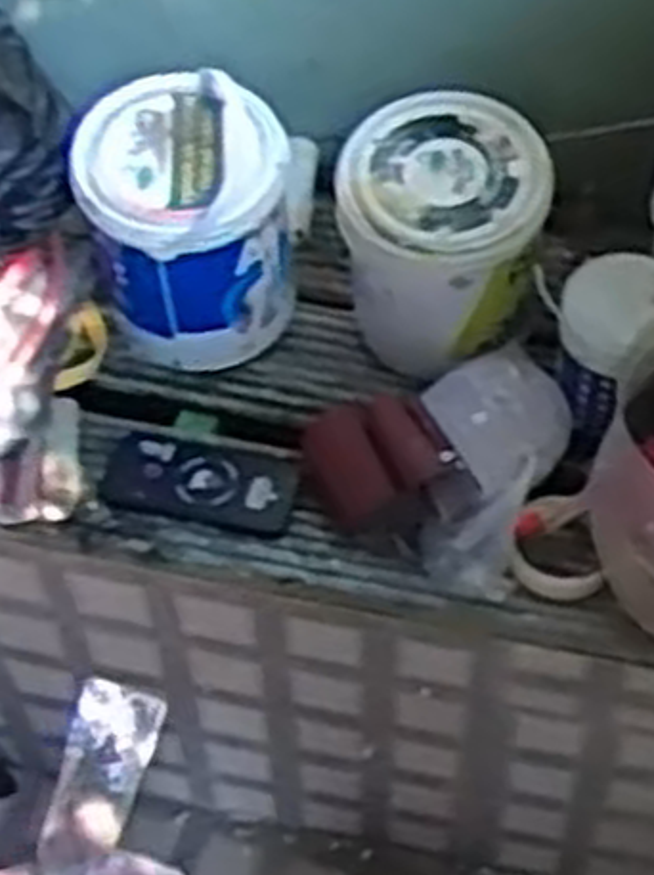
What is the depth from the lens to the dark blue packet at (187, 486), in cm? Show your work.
Edges: (106, 463), (296, 502)
Real size across the view: about 17.3 cm
Apparent size = sqrt((296 - 106)^2 + (502 - 463)^2) = 194 px
Focal length: about 1490 px
Distance = focal length * real size / apparent size = 1490 * 17.3 / 194 = 132.9 cm
